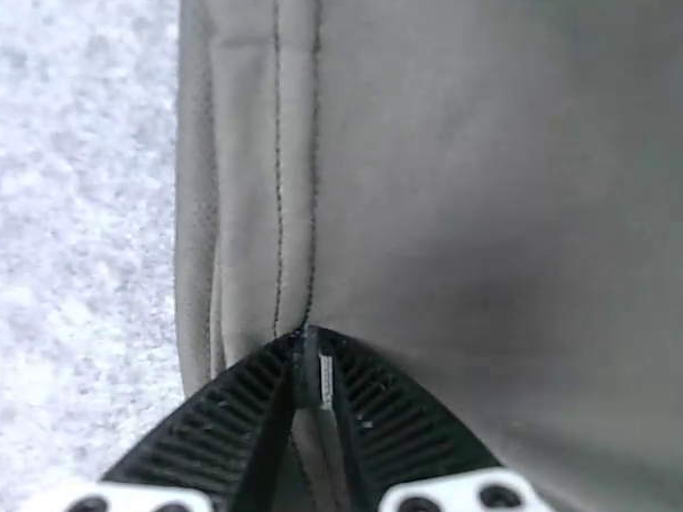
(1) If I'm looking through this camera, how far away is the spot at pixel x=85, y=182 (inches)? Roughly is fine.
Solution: approx. 4 inches
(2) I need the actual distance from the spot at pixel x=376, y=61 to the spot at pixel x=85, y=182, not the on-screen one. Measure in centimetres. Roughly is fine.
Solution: approx. 6 centimetres
